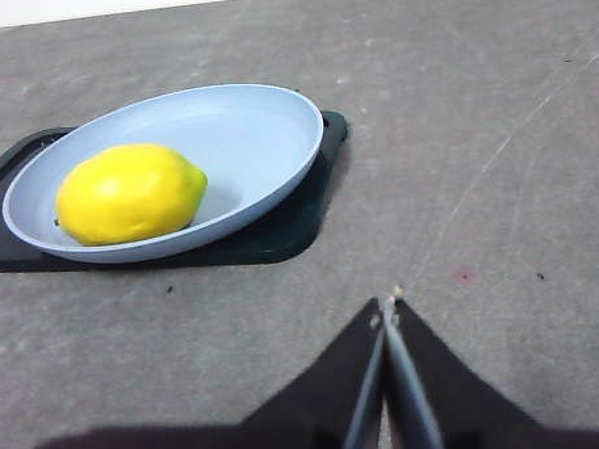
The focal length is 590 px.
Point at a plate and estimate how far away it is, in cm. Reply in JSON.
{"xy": [251, 135], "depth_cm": 42.9}
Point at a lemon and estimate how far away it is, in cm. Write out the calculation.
Location: (132, 193)
Edges: (123, 144), (138, 239)
Size in pixels = √((138 − 123)² + (239 − 144)²) = 96 px
True size ≈ 5.6 cm
Depth = focal length × true size ÷ size in pixels = 590 × 5.6 ÷ 96 = 34.4 cm
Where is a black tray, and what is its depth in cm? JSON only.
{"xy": [287, 230], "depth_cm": 34.5}
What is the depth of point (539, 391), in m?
0.243
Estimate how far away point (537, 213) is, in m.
0.335
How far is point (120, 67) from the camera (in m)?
0.620
